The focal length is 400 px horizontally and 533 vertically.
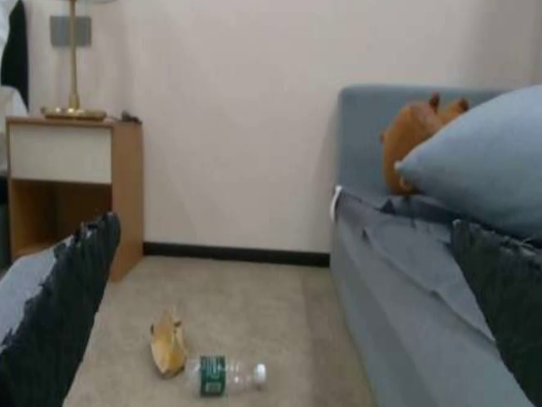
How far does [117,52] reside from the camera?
1687 millimetres

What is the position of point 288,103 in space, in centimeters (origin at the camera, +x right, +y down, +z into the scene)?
(7.1, -31.5, 169.8)

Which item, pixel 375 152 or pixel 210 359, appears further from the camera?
pixel 375 152

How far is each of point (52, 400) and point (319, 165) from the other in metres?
1.67

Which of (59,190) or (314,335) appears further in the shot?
(59,190)

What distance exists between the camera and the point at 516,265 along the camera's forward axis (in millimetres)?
98

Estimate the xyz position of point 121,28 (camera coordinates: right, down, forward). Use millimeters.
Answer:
(-641, -558, 1678)

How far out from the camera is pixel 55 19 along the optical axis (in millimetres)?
1660

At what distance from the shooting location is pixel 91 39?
1.68m

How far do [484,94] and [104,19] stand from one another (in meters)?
1.53

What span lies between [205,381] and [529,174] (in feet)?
2.22

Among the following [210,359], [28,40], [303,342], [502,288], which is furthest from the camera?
[28,40]

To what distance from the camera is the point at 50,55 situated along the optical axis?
1.67 metres

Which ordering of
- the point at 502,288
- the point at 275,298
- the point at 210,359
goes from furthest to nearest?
the point at 275,298
the point at 210,359
the point at 502,288

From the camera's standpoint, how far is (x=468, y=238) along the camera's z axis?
11.7 cm

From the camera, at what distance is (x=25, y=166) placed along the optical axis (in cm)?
136.6

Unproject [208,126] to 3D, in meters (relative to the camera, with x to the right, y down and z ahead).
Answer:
(-0.274, -0.248, 1.709)

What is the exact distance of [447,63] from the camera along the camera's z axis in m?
1.68

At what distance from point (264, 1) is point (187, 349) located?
44.26 inches

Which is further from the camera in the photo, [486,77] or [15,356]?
[486,77]

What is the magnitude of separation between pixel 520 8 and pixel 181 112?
1.41m

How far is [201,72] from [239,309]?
809 millimetres

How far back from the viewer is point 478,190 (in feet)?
2.42
